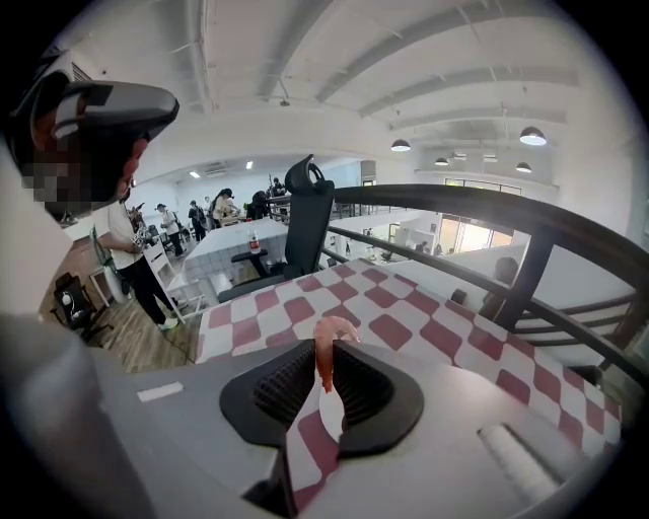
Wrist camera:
Prompt: Given the spot at (344,268) and the spot at (289,232), return the one farther from the camera.
Response: Of the two, the spot at (344,268) and the spot at (289,232), the farther is the spot at (289,232).

Prompt: Which is the more distant of the spot at (454,348) and the spot at (274,262)?
Response: When the spot at (454,348) and the spot at (274,262) are compared by camera distance, the farther is the spot at (274,262).

Prompt: how far the spot at (344,268) from the spot at (274,262)
Response: The actual distance between the spot at (344,268) and the spot at (274,262) is close to 71.7 centimeters.

Prompt: Tell me how far into the scene the spot at (409,302) sits, measured from the camera.
Response: In camera coordinates, the spot at (409,302) has a depth of 35.5 centimeters.

Prompt: Seen from the camera, which is farther off, the spot at (286,139) or the spot at (437,265)?
Response: Comparing how far the spot at (286,139) and the spot at (437,265) are from the camera, the farther is the spot at (286,139).

Prompt: Work out how far the spot at (437,265) is from the spot at (286,139).
Response: Between the spot at (437,265) and the spot at (286,139), the distance is 441.1 centimeters.

